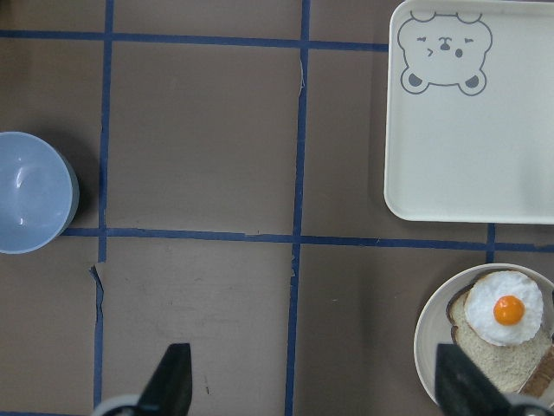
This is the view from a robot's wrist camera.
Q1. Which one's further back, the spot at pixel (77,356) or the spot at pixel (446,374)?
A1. spot at pixel (77,356)

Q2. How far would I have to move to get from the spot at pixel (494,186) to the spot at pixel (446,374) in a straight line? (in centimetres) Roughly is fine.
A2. 42

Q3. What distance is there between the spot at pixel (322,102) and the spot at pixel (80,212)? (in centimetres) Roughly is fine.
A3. 33

